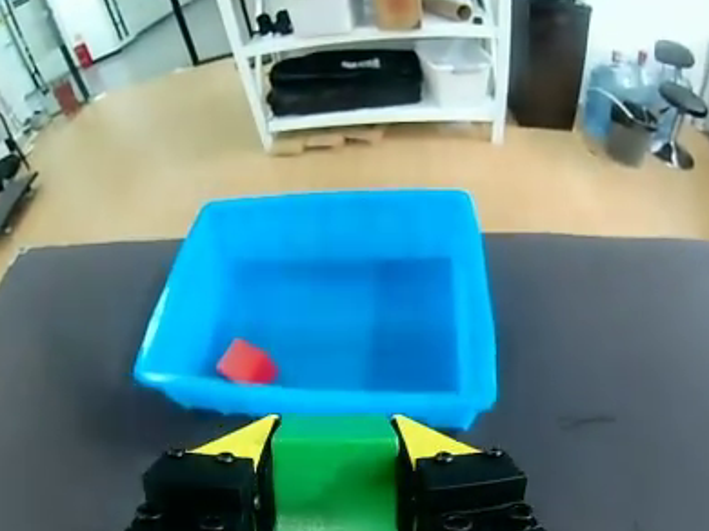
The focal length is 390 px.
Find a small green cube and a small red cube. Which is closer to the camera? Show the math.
Small green cube: at (331, 490), depth: about 9.1 cm
Small red cube: at (244, 362), depth: about 26.5 cm
Compare the depths: 9.1 < 26.5
Answer: small green cube
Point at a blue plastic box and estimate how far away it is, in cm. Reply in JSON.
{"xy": [313, 395], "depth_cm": 20.2}
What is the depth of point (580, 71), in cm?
134.8
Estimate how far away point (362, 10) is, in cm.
129.2
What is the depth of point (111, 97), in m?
3.014
